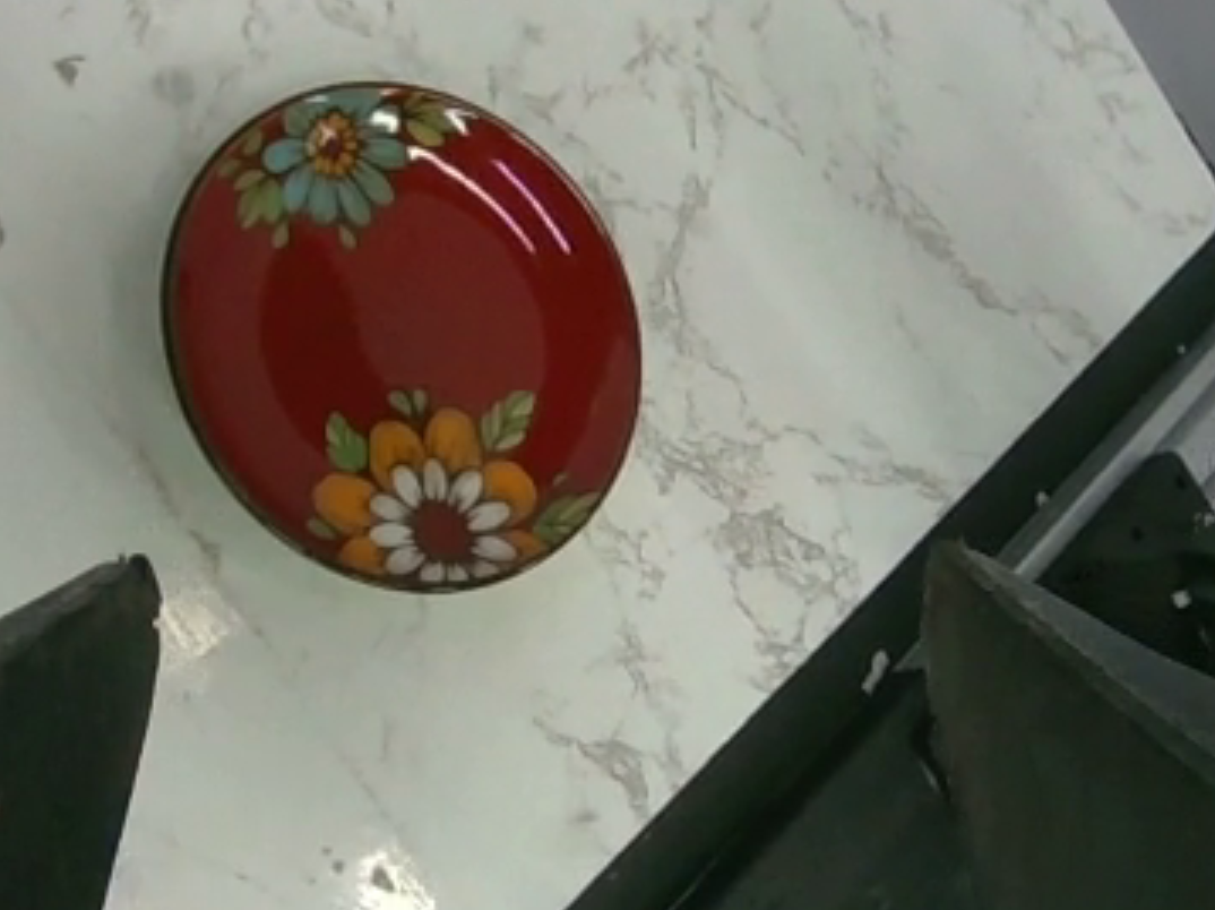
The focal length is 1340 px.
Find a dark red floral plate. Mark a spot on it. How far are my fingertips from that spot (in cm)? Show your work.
Where the fingertips would meet: at (537, 588), depth ~ 14.9 cm
Dark red floral plate: at (402, 331), depth ~ 41.5 cm
Ahead = object depth - fingertip depth = 41.5 - 14.9 = 26.6 cm
Right of the fingertips ~ -4.5 cm
Down from the fingertips ~ -4.7 cm
Total distance = sqrt(ahead**2 + right**2 + down**2) = sqrt(26.6**2 + (-4.5)**2 + (-4.7)**2) = 27.4 cm
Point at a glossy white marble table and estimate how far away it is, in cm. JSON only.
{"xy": [873, 181], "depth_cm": 54.4}
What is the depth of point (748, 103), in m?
0.522
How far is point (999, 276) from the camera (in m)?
0.568
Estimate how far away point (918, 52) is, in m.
0.572
